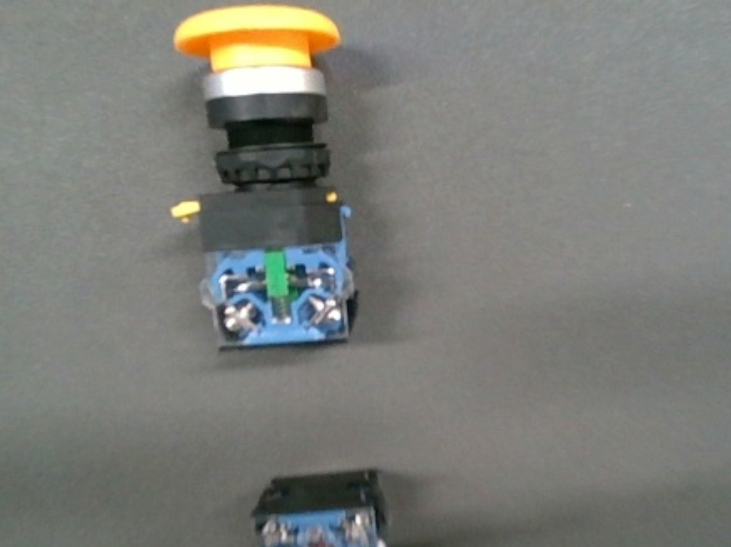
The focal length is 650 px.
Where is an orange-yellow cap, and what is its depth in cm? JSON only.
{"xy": [234, 37], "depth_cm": 14.3}
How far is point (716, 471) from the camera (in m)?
0.197
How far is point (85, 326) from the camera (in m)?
0.188
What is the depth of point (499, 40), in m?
0.173
